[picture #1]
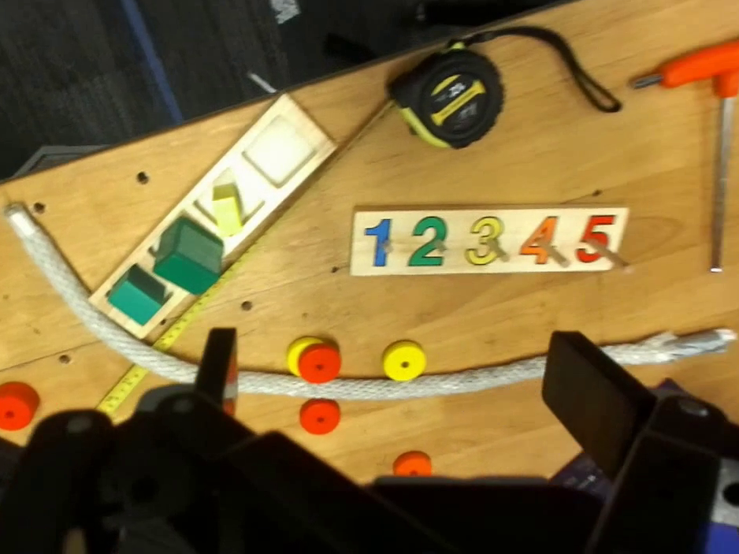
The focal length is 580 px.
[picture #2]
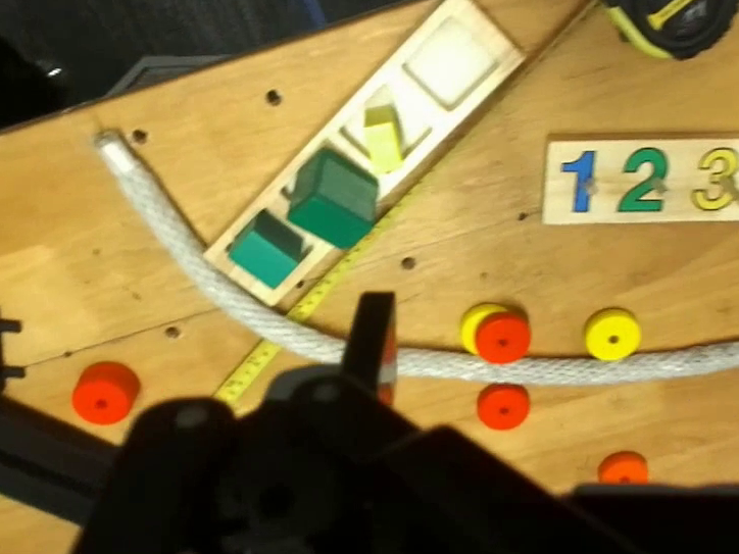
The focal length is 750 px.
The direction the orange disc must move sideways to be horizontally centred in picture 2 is right.
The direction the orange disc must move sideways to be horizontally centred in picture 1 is right.
